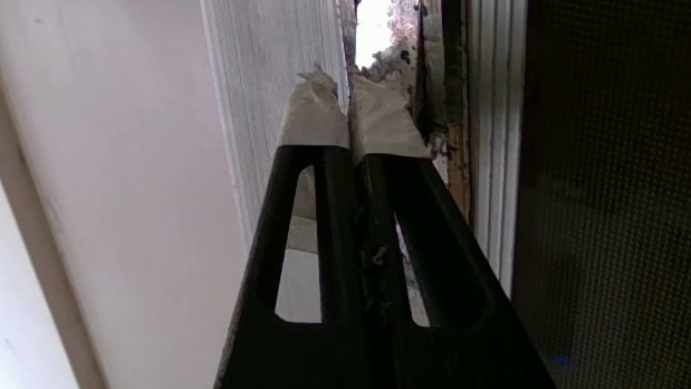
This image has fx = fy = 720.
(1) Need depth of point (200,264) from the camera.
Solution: 658 millimetres
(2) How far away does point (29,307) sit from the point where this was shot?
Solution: 992 millimetres
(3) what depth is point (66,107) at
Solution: 678 millimetres
